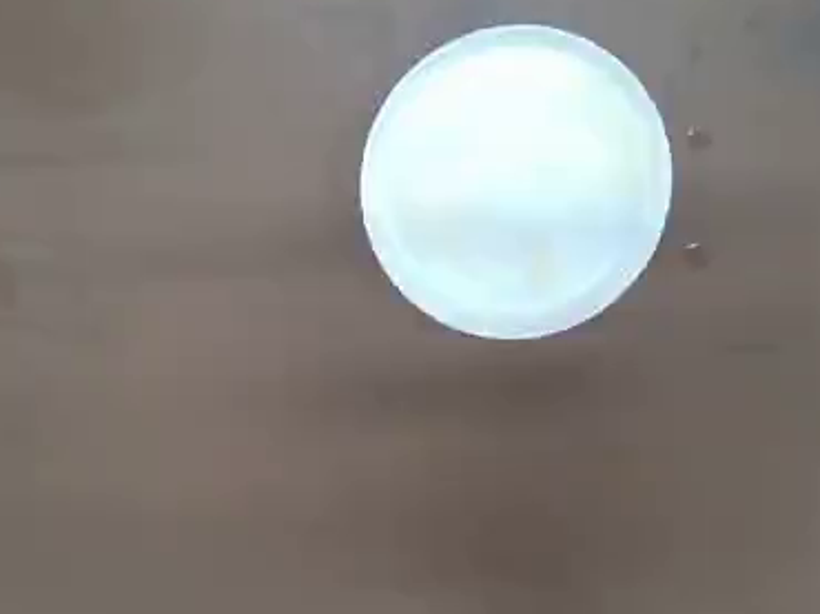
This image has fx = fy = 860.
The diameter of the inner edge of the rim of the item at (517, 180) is 16.9 cm.
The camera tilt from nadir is 15°.
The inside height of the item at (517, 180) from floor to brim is 1.4 cm.
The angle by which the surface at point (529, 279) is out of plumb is 81°.
